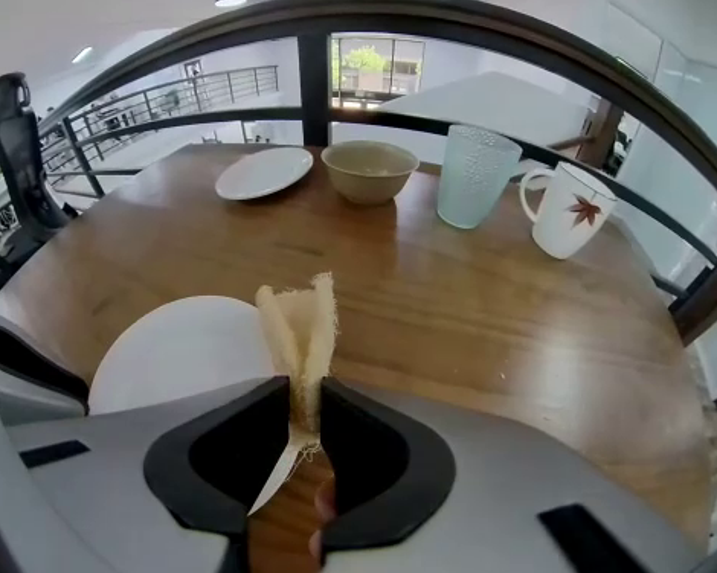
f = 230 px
What's the depth of the surface at (446, 86) in this frame? Tell me briefly. Answer: From the viewpoint of this photo, the surface at (446, 86) is 122.1 centimeters away.
Looking from the camera, how much further away is the surface at (455, 229) than the surface at (520, 328)? Tell me briefly. Answer: Depth-wise, the surface at (455, 229) exceeds the surface at (520, 328) by 7.5 centimeters.
Is the camera more than 40 centimeters away from the surface at (447, 177)? Answer: No.
